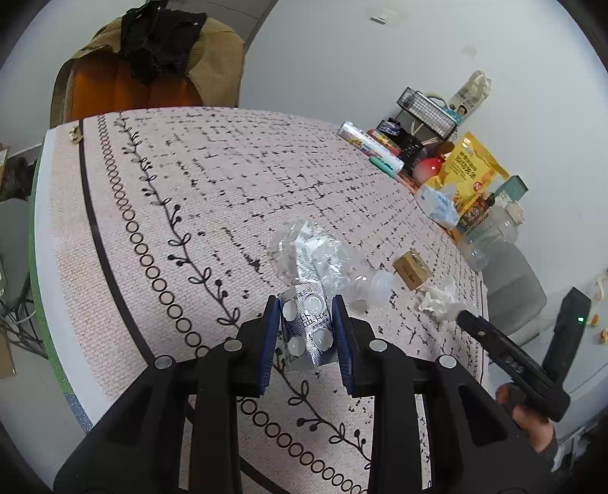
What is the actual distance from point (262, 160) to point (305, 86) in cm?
115.5

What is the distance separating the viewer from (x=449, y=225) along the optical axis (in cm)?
56.5

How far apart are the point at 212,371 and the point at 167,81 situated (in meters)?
0.67

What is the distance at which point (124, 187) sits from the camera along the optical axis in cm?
15.9

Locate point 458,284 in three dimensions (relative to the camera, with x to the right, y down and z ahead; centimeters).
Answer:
(31.8, 8.4, 39.8)

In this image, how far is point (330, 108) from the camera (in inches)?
43.35

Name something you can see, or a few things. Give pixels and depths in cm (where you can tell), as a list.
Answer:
- silver blister pack [307, 330]: 10.8 cm
- clear crushed plastic bottle [317, 262]

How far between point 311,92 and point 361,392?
1.40m

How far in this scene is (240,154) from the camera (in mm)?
280

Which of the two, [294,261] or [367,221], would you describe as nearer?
[294,261]

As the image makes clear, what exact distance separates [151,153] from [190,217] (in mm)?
105

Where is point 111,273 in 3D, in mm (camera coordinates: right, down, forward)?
(-128, 20, 116)

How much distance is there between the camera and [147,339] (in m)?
0.11

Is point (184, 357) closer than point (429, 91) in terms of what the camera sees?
Yes

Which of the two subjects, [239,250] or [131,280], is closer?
[131,280]

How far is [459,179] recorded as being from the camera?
0.62m

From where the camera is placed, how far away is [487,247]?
48.2 centimetres

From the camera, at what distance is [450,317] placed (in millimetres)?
243
